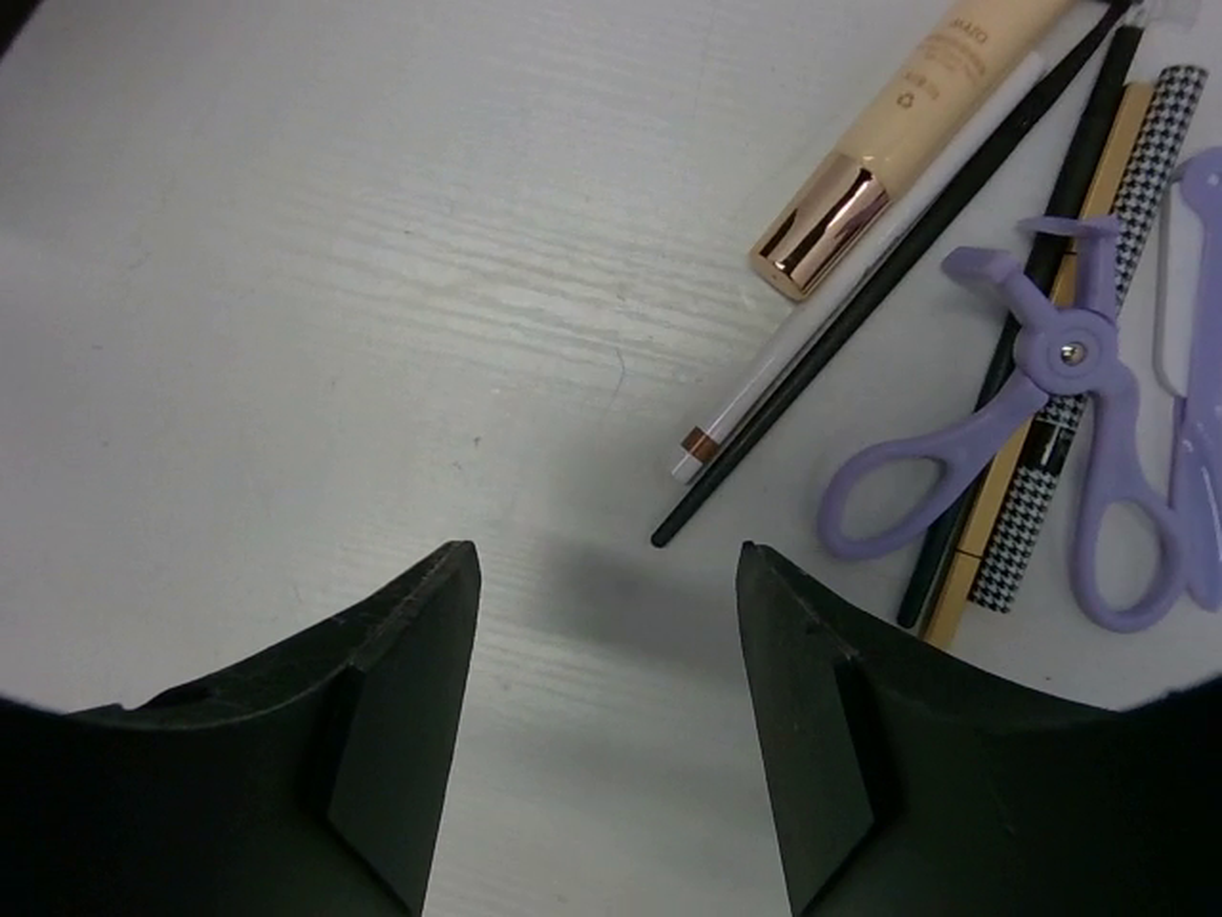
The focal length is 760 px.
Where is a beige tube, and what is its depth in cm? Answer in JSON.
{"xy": [982, 39], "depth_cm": 16.0}
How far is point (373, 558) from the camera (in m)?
0.199
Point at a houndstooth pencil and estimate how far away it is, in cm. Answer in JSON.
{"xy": [1180, 85], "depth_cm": 16.5}
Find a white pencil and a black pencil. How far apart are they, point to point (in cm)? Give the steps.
White pencil: at (795, 335), depth ≈ 17.9 cm
Black pencil: at (1028, 113), depth ≈ 17.1 cm
Gap in the image plane ≈ 7.2 cm
Depth gap = 17.9 - 17.1 = 0.8 cm
Total distance = √(gap in the image plane² + depth gap²) = √(7.2² + 0.8²) = 7.2 cm
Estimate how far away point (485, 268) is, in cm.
19.0
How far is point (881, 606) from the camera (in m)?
0.186
